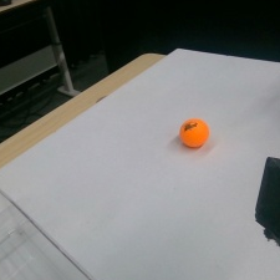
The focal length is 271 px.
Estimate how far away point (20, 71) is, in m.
1.782
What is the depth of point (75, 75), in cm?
235.6
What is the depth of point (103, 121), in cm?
49.1
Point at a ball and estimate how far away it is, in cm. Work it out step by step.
Position in the image: (194, 131)
Edge pixels: (179, 133), (209, 133)
Size in the image = 209 - 179 = 30 px
Physical size ≈ 4.0 cm
Distance = focal length × physical size / size in the image = 271 × 4.0 / 30 = 36.1 cm
